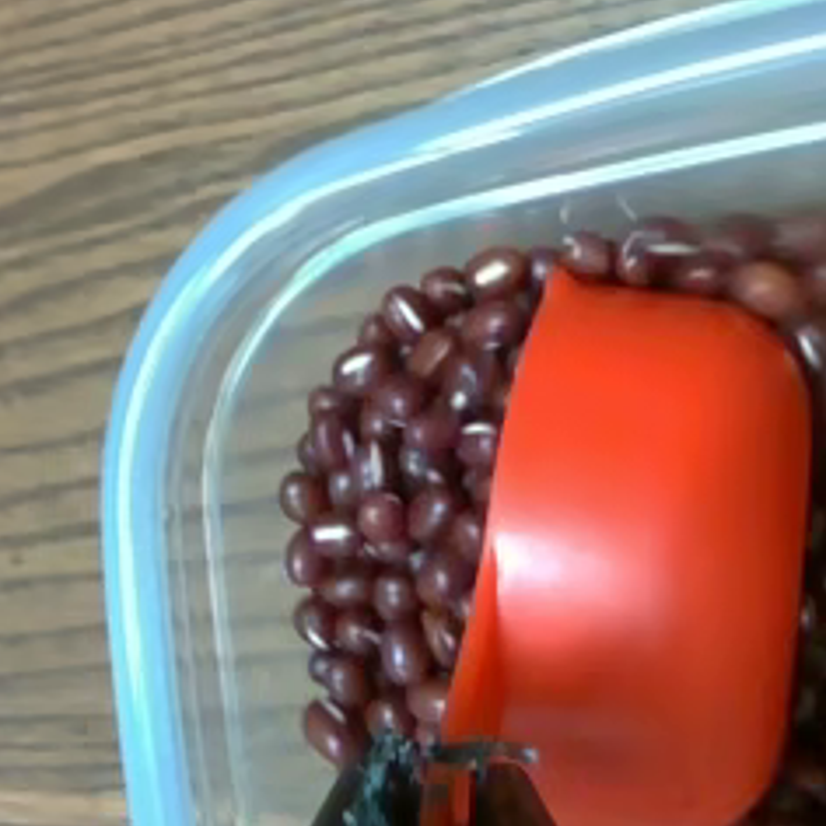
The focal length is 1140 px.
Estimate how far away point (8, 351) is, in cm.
22.1
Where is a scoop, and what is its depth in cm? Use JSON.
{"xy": [628, 638], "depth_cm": 11.7}
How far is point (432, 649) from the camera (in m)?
0.142
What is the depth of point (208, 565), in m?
0.127
